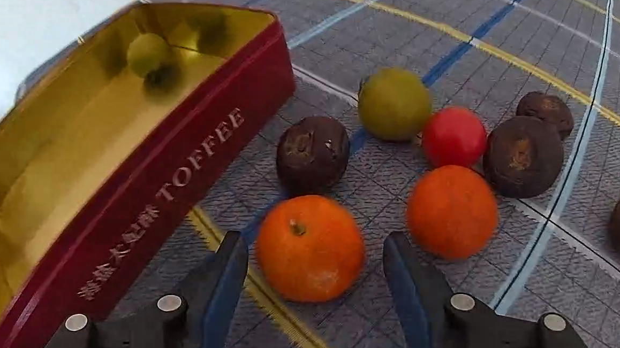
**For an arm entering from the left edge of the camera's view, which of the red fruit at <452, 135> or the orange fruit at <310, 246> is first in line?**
The orange fruit.

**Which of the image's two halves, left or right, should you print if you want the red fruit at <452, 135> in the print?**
Right.

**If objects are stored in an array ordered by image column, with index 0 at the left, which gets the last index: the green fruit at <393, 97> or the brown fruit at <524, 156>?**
The brown fruit.

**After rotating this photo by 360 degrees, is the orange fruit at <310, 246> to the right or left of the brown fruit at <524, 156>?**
Left.

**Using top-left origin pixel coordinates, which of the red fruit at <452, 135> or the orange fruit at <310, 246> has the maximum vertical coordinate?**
The orange fruit.

